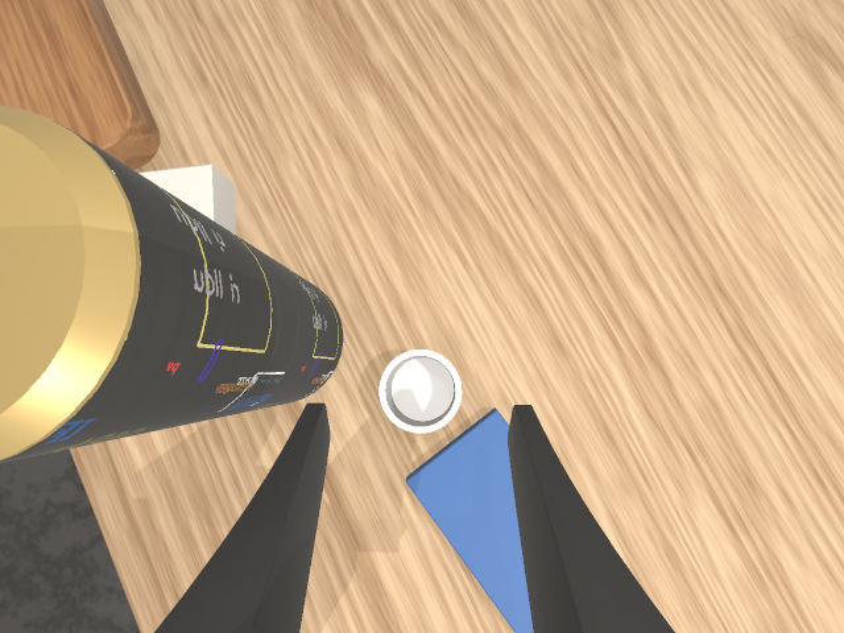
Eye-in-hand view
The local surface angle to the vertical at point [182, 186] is 90°.
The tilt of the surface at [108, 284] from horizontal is 45°.
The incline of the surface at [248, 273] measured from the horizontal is 90°.
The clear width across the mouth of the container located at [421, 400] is 1 inch.
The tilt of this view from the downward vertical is 7°.
